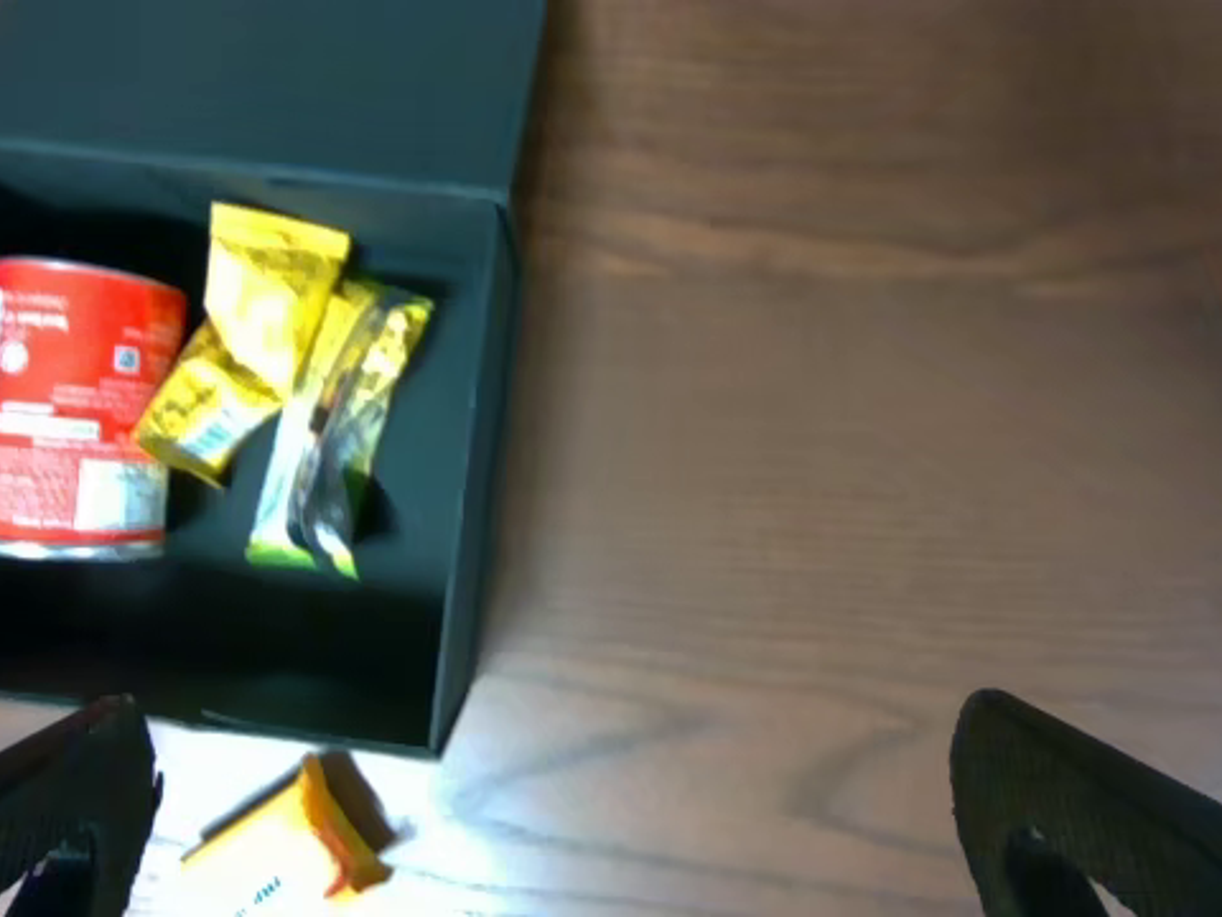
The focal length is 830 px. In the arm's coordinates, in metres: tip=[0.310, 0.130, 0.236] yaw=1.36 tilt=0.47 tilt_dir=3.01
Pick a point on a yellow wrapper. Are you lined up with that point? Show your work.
Yellow wrapper: pixel (278, 255)
Going straight down, the gripper lands at: (566, 563)
Error right in the picture ~ -0.104 m
Error up in the picture ~ 0.115 m
Picture right, in the arm's axes = (cos(yaw), sin(yaw)) = (cos(1.36), sin(1.36)) = (0.209, 0.978)
Picture up, in the arm's axes = (-sin(yaw), cos(yaw)) = (-0.978, 0.209)
Move = error right * picture right + error up * picture up = -0.104 * (0.209, 0.978) + 0.115 * (-0.978, 0.209) = (-0.134, -0.078) m
New position = tip + move = (0.310, 0.130) + (-0.134, -0.078) = (0.176, 0.052) m
Distance to move = sqrt((-0.134)**2 + (-0.078)**2) = 0.155 m
Lined up (within 0.02 m)? 0.155 >= 0.02, so no
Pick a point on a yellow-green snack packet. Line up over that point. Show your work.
Yellow-green snack packet: pixel (329, 429)
Going straight down, the gripper lands at: (566, 563)
Error right in the picture ~ -0.087 m
Error up in the picture ~ 0.053 m
Picture right, in the arm's axes = (cos(yaw), sin(yaw)) = (cos(1.36), sin(1.36)) = (0.209, 0.978)
Picture up, in the arm's axes = (-sin(yaw), cos(yaw)) = (-0.978, 0.209)
Move = error right * picture right + error up * picture up = -0.087 * (0.209, 0.978) + 0.053 * (-0.978, 0.209) = (-0.070, -0.074) m
New position = tip + move = (0.310, 0.130) + (-0.070, -0.074) = (0.240, 0.056) m
Distance to move = sqrt((-0.070)**2 + (-0.074)**2) = 0.102 m
Lined up to begin with (within 0.02 m)? 0.102 >= 0.02, so no
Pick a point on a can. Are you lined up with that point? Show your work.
Can: pixel (64, 500)
Going straight down, the gripper lands at: (566, 563)
Error right in the picture ~ -0.169 m
Error up in the picture ~ 0.026 m
Picture right, in the arm's axes = (cos(yaw), sin(yaw)) = (cos(1.36), sin(1.36)) = (0.209, 0.978)
Picture up, in the arm's axes = (-sin(yaw), cos(yaw)) = (-0.978, 0.209)
Move = error right * picture right + error up * picture up = -0.169 * (0.209, 0.978) + 0.026 * (-0.978, 0.209) = (-0.061, -0.160) m
New position = tip + move = (0.310, 0.130) + (-0.061, -0.160) = (0.249, -0.030) m
Distance to move = sqrt((-0.061)**2 + (-0.160)**2) = 0.171 m
Lined up (within 0.02 m)? 0.171 >= 0.02, so no
